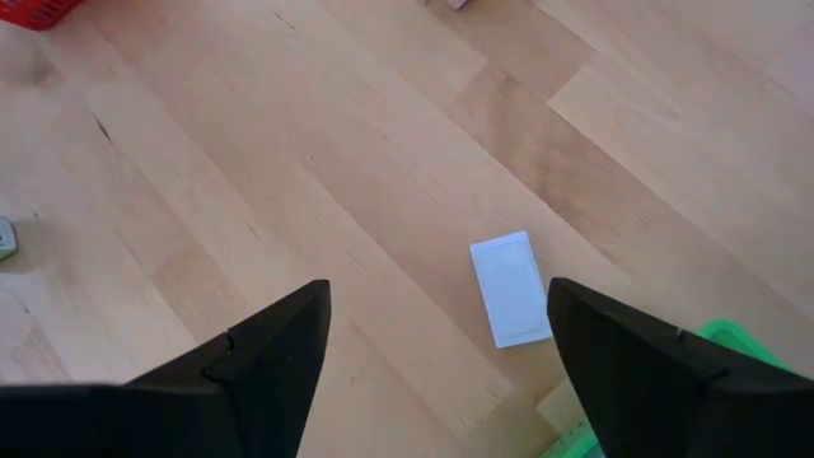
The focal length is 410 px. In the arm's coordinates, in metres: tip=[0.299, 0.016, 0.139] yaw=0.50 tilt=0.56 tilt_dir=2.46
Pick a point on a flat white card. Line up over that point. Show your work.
Flat white card: at (511, 289)
Going straight down, the gripper lands at: (478, 293)
Error right in the image: about 0.020 m
Error up in the image: about 0.003 m
Image right, in the arm's axes = (cos(yaw), sin(yaw)) = (cos(0.50), sin(0.50)) = (0.878, 0.479)
Image up, in the arm's axes = (-sin(yaw), cos(yaw)) = (-0.479, 0.878)
Move = error right * image right + error up * image up = 0.020 * (0.878, 0.479) + 0.003 * (-0.479, 0.878) = (0.016, 0.012) m
Goal = tip + move = (0.299, 0.016) + (0.016, 0.012) = (0.315, 0.028) m
Length of the move = sqrt(0.016^2 + 0.012^2) = 0.02000 m
Already lined up (within 0.02 m)? 0.02000 >= 0.02, so no
